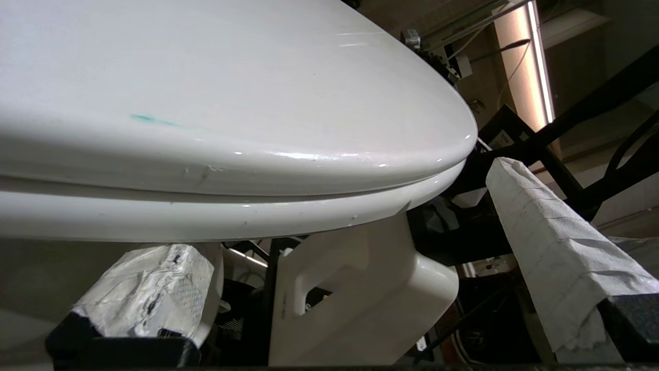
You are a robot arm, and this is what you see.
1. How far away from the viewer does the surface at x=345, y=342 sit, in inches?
13.7 inches or so.
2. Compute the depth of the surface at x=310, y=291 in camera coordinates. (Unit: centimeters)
About 45.4 centimeters from the camera.
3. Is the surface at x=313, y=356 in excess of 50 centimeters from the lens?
No.
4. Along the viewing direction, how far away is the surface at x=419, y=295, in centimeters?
The camera is 29.3 centimeters from the surface at x=419, y=295.
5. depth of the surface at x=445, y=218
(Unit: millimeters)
Around 302 millimeters.
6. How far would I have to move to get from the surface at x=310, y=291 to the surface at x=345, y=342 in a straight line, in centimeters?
It comes to 11.6 centimeters.
